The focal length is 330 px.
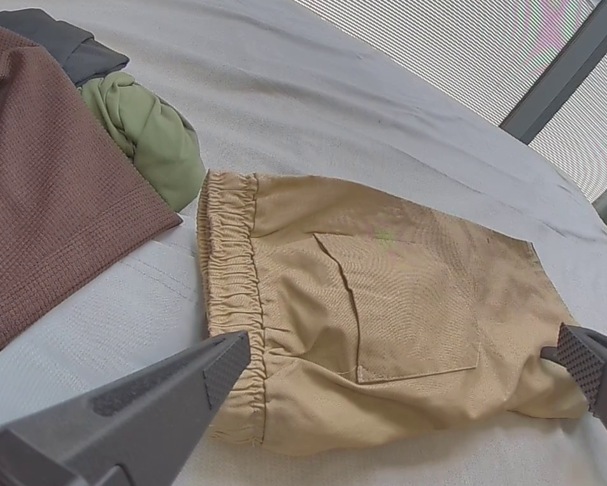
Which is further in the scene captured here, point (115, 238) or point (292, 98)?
point (292, 98)

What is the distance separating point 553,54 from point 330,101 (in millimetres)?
1228

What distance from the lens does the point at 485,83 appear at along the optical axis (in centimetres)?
110.1

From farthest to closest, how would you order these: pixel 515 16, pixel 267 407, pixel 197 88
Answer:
pixel 515 16
pixel 197 88
pixel 267 407

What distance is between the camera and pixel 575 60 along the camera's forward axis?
0.88 metres

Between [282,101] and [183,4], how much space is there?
27.7 centimetres

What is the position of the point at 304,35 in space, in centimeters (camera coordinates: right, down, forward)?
(-1.7, -44.7, 64.3)

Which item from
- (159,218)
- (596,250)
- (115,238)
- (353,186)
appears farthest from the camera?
(596,250)

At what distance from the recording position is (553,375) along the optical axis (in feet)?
0.82

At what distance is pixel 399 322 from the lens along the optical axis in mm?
203

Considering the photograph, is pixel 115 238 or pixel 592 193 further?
pixel 592 193

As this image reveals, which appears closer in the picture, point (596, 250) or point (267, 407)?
point (267, 407)

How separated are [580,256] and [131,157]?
818mm

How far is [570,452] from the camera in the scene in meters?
0.24

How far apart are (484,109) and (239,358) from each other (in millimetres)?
1471

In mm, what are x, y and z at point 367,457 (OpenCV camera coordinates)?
(33, 141, 200)

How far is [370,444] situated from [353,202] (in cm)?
17.9

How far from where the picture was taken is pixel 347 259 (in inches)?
8.89

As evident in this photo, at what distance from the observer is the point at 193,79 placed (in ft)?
1.17

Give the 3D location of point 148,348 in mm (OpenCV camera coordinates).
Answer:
(-79, 54, 167)

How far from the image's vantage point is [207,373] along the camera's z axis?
85 millimetres

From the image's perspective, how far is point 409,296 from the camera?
0.23 meters

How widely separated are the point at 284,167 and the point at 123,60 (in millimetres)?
184
